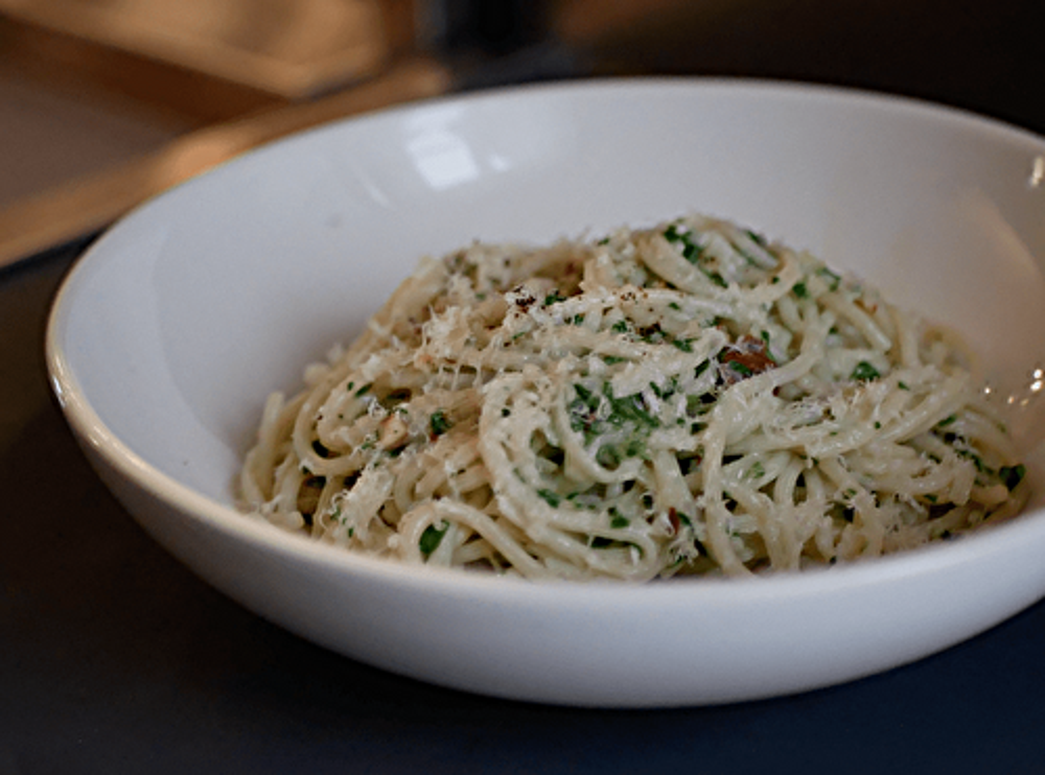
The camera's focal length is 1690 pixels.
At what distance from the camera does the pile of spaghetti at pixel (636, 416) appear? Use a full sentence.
The distance from the camera to the pile of spaghetti at pixel (636, 416) is 31.9 centimetres.
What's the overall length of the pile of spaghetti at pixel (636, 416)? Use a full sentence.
The span of the pile of spaghetti at pixel (636, 416) along its longest direction is 14.5 centimetres.
